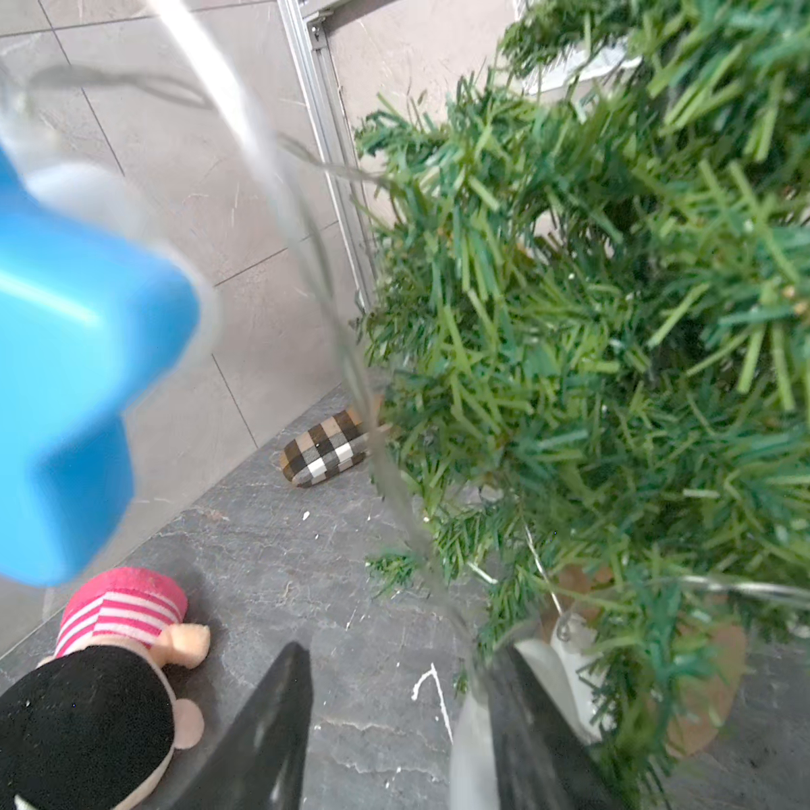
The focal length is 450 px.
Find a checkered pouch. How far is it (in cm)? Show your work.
Location: (327, 448)
Opposite edges: (311, 427), (336, 476)
Span in pixels = √((336 - 311)² + (476 - 427)²) = 55 px
True span ≈ 6.0 cm
Depth = focal length · true span / span in pixels = 450 · 6.0 / 55 = 49.1 cm
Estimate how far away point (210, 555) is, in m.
0.453
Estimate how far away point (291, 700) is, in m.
0.079
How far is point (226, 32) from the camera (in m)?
0.522
